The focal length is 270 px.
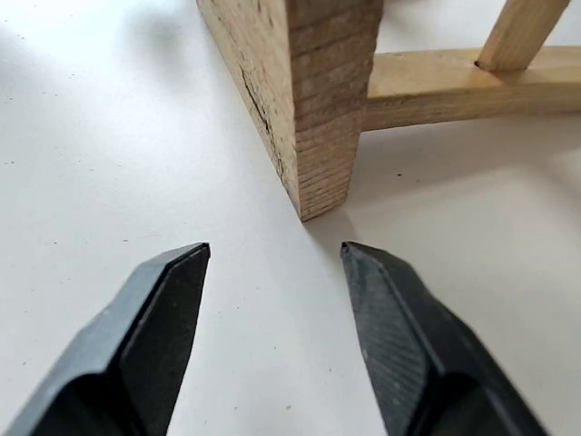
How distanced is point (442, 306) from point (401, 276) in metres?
0.011

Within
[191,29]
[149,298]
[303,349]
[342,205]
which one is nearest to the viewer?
[149,298]

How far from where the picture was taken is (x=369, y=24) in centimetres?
6.6

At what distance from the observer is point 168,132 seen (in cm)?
16.3

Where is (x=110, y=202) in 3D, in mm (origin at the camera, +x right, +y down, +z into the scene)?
(-88, -16, 141)

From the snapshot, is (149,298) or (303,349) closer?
(149,298)

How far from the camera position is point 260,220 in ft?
0.446

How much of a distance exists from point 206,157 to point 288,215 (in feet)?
0.193

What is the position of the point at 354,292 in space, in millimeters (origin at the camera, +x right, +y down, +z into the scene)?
(24, 20, 92)

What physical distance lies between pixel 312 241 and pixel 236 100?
107 mm

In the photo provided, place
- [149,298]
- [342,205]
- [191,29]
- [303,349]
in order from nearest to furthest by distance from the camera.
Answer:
[149,298]
[303,349]
[342,205]
[191,29]

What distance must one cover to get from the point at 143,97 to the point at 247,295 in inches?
5.80

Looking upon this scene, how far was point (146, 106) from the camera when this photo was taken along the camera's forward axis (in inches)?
6.83

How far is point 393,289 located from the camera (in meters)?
0.065

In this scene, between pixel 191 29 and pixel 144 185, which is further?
pixel 191 29

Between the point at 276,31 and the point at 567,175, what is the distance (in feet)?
0.579

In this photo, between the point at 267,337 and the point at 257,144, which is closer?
the point at 267,337

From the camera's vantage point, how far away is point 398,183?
145 millimetres

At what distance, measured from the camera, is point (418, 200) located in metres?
0.140

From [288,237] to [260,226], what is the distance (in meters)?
0.015

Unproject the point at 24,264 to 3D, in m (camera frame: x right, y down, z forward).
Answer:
(-0.118, 0.014, 0.127)

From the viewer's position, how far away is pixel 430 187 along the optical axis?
0.470ft

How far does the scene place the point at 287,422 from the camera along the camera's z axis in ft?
0.317
